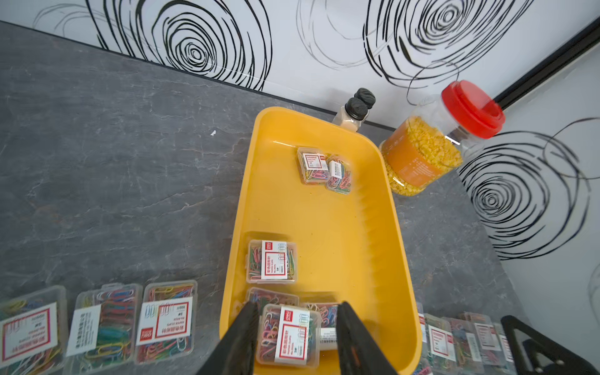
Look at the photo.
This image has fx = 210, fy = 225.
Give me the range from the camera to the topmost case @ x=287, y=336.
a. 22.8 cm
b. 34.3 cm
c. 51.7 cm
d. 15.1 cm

a

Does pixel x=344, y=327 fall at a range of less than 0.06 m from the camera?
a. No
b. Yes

a

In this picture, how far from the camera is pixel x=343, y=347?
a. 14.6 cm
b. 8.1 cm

b

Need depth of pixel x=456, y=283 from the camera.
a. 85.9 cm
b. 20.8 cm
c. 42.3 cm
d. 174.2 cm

c

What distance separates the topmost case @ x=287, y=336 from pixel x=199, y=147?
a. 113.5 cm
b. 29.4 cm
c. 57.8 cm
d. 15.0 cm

b

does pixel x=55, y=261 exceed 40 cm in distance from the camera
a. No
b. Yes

a

